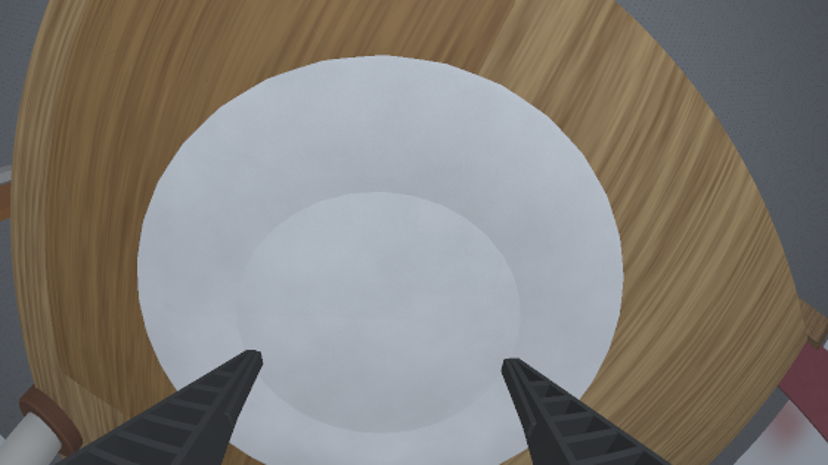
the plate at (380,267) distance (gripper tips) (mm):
50
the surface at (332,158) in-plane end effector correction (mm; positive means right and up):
(-20, +63)
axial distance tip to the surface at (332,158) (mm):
42
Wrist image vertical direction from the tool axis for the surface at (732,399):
down
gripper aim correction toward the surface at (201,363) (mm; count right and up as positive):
(-100, -41)
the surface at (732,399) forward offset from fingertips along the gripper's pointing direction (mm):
58
